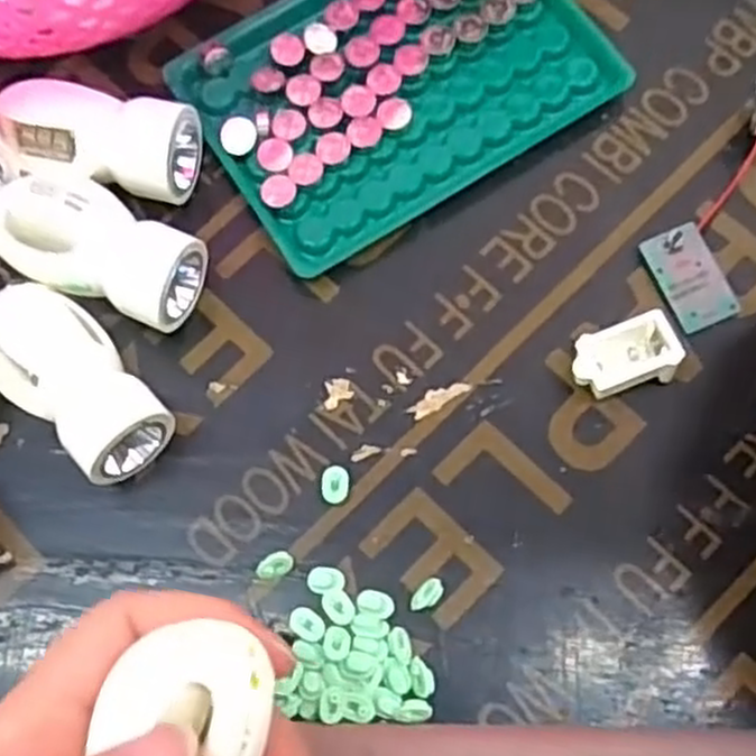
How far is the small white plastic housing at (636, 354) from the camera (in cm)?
26.2
